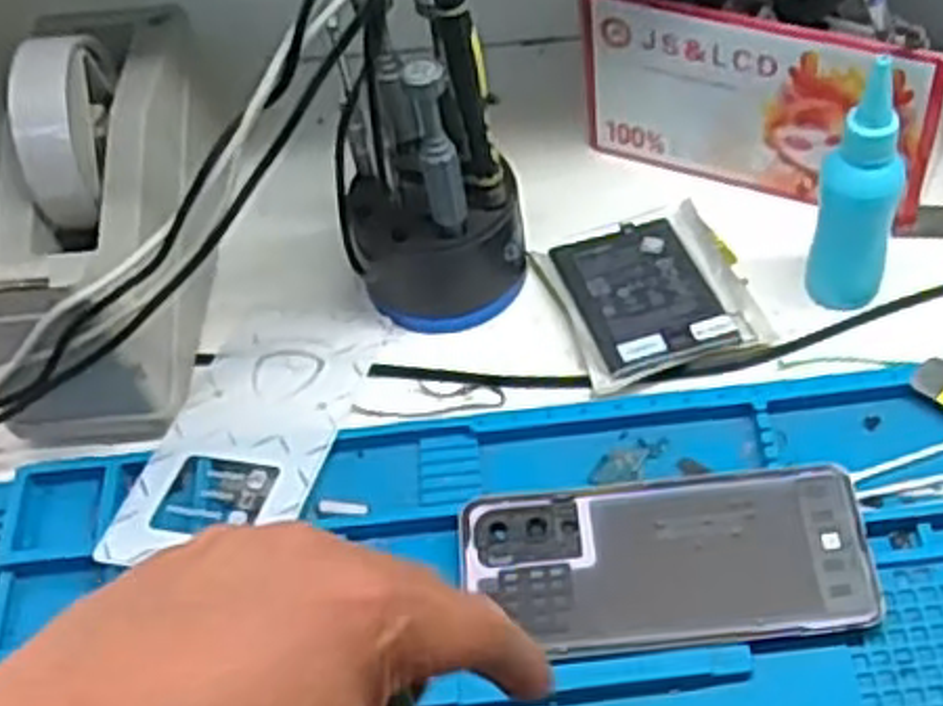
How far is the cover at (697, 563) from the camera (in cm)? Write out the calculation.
Endpoints: (467, 585), (868, 547)
Real span ≈ 15.8 cm
Span in the image = √((868 - 467)² + (585 - 547)²) = 403 px
Focal length ≈ 1170 px
Distance = focal length · real span / span in the image = 1170 · 15.8 / 403 = 45.9 cm
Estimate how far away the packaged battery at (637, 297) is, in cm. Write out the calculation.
Endpoints: (568, 328), (736, 267)
Real span ≈ 8.4 cm
Span in the image = √((736 - 568)² + (328 - 267)²) = 179 px
Distance = focal length · real span / span in the image = 1170 · 8.4 / 179 = 54.9 cm
